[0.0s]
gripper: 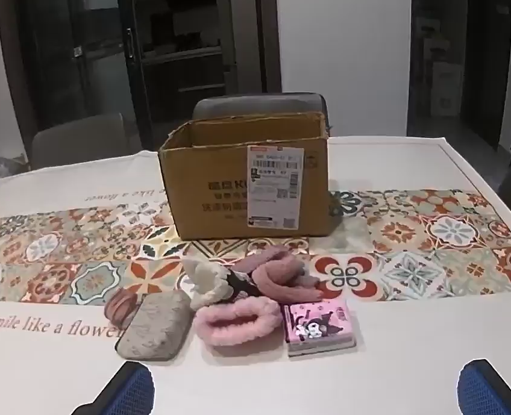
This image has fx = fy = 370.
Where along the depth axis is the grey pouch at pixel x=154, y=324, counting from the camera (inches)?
15.7 inches
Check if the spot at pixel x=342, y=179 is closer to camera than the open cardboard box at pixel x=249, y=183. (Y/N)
N
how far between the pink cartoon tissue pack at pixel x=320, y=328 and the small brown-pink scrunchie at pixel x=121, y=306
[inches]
9.7 inches
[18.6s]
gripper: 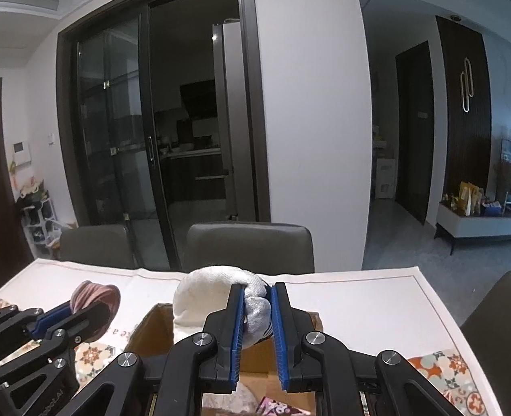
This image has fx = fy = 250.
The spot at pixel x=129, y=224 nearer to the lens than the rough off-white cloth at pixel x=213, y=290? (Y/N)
N
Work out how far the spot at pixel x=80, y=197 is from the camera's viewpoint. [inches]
65.4 inches
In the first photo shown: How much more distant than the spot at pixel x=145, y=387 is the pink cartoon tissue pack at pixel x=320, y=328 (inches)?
10.1 inches
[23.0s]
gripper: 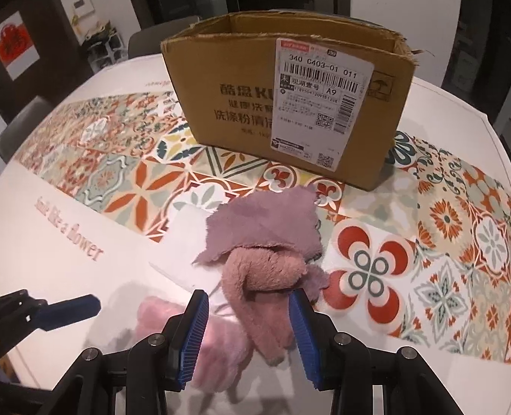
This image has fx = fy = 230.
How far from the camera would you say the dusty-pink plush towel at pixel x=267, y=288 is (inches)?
6.0 inches
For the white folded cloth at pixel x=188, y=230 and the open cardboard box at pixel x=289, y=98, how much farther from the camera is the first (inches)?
1.6 inches
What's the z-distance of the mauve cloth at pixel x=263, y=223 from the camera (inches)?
8.4 inches
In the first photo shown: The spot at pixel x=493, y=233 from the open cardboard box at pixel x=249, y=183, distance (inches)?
15.1 inches
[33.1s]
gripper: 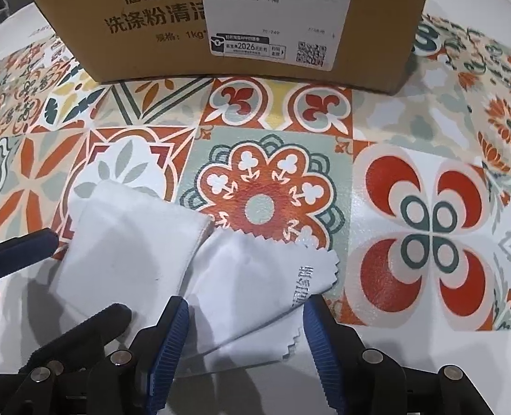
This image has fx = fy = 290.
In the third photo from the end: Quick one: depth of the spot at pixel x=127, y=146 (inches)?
60.5 inches
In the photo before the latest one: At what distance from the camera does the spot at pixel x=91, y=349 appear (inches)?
2.2 inches
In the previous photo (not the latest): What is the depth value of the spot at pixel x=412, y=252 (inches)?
7.5 inches
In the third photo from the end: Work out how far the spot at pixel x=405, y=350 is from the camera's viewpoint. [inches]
13.4 inches
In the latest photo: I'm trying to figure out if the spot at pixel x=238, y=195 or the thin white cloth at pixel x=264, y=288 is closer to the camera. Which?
The thin white cloth at pixel x=264, y=288
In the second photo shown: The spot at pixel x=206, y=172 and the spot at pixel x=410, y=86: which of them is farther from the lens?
The spot at pixel x=206, y=172
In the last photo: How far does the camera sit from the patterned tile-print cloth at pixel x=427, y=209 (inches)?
5.2 inches
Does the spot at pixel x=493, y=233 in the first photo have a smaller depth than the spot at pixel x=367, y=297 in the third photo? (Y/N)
N
